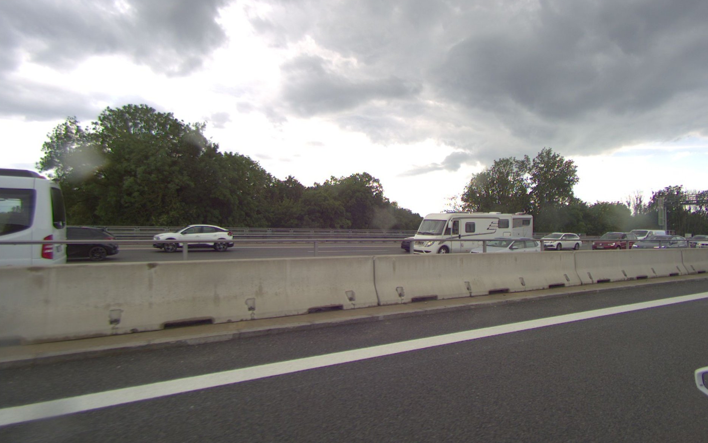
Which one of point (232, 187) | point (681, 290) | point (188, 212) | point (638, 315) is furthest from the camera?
point (232, 187)

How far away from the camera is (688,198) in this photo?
6478 centimetres

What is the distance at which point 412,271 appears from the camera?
697cm

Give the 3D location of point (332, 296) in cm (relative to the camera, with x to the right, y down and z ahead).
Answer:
(-34, 118, 606)

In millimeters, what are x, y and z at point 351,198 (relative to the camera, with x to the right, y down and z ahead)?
(-583, -4559, 76790)

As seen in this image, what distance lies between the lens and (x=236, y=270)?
5.36 meters

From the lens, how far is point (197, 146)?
146ft

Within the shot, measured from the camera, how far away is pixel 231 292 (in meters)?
5.28

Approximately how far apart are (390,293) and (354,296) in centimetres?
74

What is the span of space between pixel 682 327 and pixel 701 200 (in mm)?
79493

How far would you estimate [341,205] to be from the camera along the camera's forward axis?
7506 cm

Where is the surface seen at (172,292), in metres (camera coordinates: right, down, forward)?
(-2.42, 0.90, 4.95)

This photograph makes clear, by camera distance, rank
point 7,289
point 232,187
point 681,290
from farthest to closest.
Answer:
point 232,187 > point 681,290 > point 7,289

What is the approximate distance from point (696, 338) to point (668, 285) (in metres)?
5.51

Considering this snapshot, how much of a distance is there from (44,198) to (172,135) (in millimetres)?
36346

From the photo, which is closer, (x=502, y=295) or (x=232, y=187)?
(x=502, y=295)

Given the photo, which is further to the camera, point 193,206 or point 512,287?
point 193,206

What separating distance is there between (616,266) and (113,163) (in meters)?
46.9

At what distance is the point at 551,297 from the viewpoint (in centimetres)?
769

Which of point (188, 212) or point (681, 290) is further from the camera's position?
point (188, 212)

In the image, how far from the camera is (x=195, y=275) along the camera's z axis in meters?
5.10

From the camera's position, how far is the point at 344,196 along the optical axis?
78.9 metres

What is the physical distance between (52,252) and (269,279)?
23.1 ft
